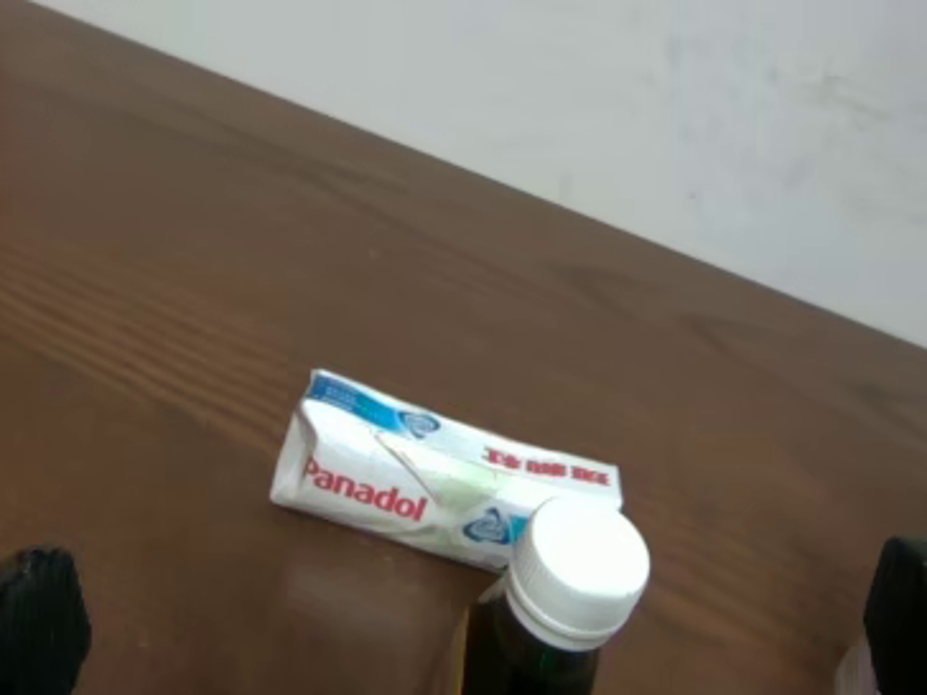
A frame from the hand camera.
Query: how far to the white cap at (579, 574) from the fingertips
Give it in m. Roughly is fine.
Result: 0.10 meters.
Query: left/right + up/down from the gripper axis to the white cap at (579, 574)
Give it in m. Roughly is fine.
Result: Right by 0.03 meters / down by 0.06 meters.
